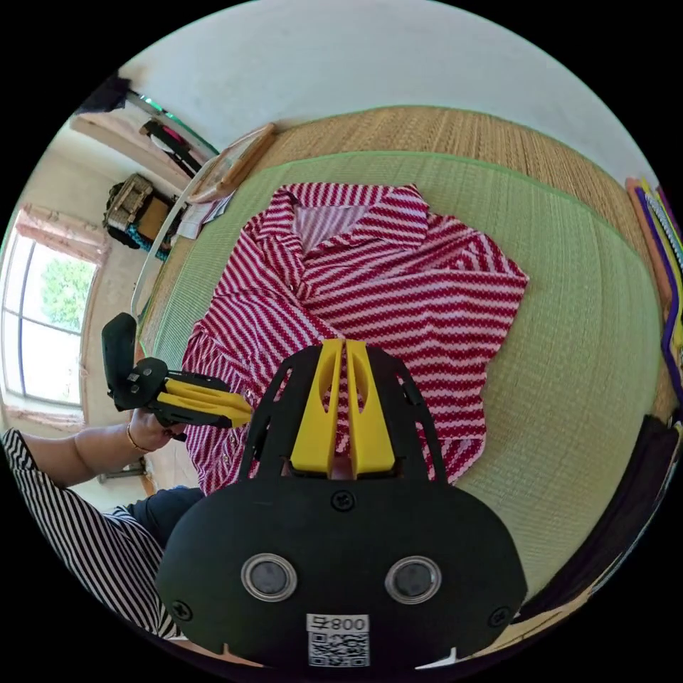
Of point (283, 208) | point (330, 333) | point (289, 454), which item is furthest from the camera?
point (283, 208)

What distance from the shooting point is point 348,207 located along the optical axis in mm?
221

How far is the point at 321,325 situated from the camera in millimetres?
199

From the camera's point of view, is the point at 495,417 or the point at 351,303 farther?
the point at 351,303

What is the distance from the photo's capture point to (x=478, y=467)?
0.430 feet

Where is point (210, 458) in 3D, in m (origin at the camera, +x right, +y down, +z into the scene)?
(-0.209, 0.173, 0.241)

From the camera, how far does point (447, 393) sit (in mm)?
146

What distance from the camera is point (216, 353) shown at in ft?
0.908

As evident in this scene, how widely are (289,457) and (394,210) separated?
0.790 feet

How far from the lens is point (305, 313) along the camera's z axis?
0.207 m

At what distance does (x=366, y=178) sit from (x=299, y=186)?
98mm

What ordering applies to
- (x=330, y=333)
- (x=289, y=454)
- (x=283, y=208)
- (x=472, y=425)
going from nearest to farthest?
(x=289, y=454), (x=472, y=425), (x=330, y=333), (x=283, y=208)

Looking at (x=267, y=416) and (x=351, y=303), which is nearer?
(x=267, y=416)

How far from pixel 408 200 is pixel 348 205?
0.274 ft

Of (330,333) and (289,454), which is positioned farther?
(330,333)

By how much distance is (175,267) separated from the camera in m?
0.457

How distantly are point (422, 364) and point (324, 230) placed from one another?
20.2 centimetres

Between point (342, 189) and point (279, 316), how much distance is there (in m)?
0.192

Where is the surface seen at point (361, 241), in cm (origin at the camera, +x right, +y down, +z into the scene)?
(1.9, -11.7, 20.2)

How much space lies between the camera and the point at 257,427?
7.0 centimetres

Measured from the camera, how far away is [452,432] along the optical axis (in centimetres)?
13.2

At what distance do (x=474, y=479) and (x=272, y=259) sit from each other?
0.349 meters

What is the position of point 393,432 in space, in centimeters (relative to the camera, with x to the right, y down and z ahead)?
(1.8, 3.1, 6.8)
